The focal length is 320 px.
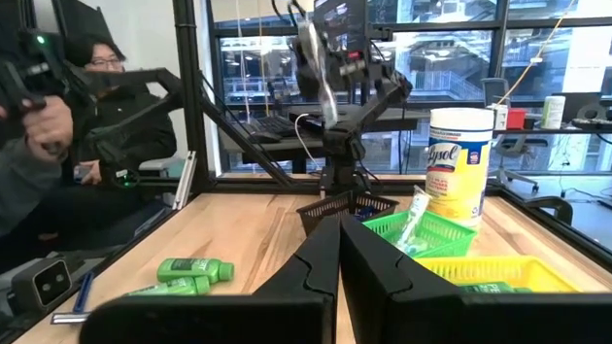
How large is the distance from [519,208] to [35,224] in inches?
63.38

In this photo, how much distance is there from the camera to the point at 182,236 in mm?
587

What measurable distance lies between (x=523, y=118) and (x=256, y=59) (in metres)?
2.644

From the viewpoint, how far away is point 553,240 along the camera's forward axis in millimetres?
528

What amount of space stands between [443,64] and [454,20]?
0.471 m

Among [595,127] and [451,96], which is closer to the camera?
[595,127]

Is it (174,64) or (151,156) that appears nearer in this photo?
(151,156)

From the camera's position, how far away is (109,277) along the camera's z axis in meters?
0.455

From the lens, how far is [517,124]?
7.676 feet

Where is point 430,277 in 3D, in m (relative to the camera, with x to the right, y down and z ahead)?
(0.025, 0.021, 0.063)

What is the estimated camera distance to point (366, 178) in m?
0.791

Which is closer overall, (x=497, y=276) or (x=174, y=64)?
(x=497, y=276)

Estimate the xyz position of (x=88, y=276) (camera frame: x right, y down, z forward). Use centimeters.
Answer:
(-30.6, 14.7, 44.5)

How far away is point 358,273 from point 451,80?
388.7 centimetres

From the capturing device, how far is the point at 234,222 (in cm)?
64.7

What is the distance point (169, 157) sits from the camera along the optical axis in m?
1.663

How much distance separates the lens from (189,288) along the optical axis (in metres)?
0.395

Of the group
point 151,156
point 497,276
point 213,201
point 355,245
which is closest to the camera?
point 355,245

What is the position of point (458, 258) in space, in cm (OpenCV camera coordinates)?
(18.8, 10.6, 38.3)

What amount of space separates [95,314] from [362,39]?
4.198 feet

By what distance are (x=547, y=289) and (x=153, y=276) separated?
0.504 m

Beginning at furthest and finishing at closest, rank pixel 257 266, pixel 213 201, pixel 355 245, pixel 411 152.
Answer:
pixel 411 152 → pixel 213 201 → pixel 257 266 → pixel 355 245

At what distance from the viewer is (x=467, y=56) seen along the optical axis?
3401 mm
